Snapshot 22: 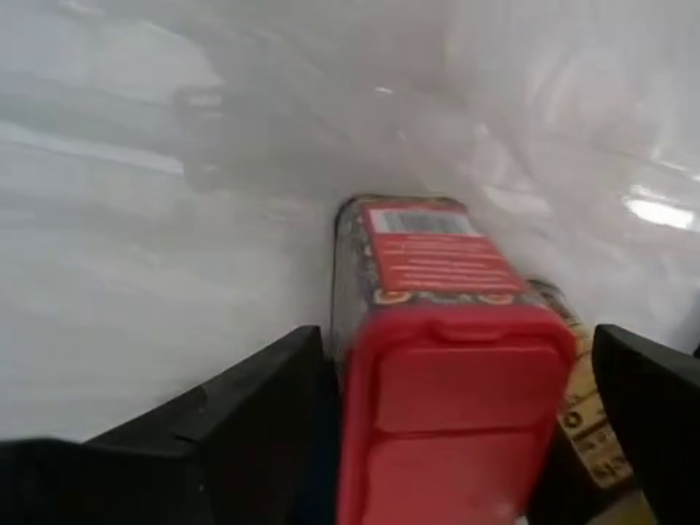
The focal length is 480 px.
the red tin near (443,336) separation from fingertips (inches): 0.9
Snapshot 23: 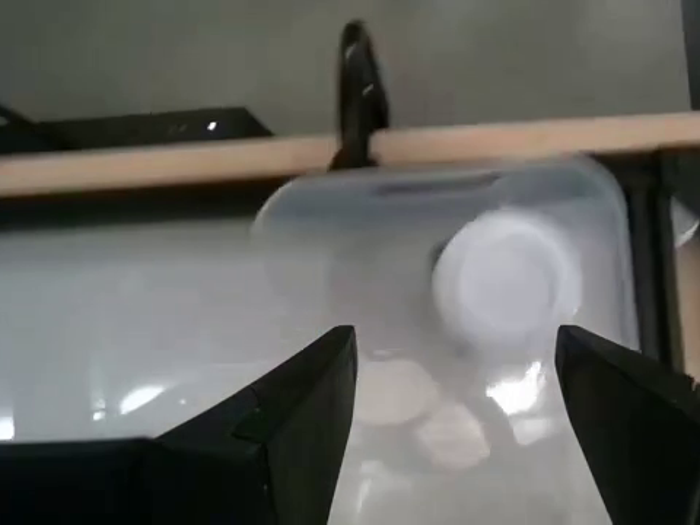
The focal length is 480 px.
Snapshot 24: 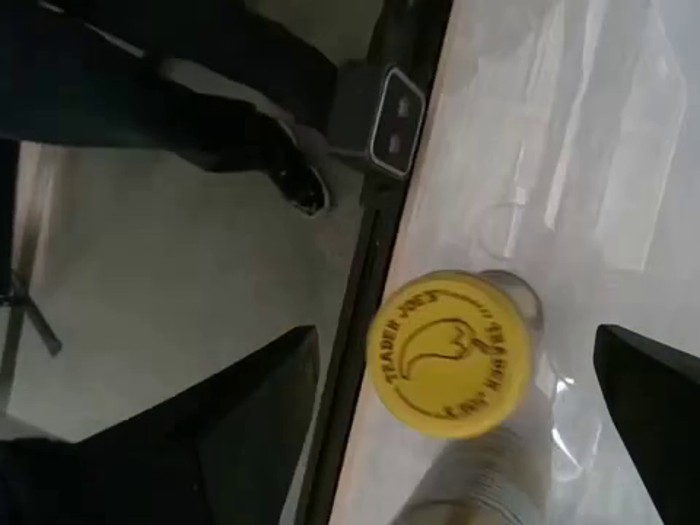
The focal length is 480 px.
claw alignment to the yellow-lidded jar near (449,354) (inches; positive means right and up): 0.0, -0.6
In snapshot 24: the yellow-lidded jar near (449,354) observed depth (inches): 5.3
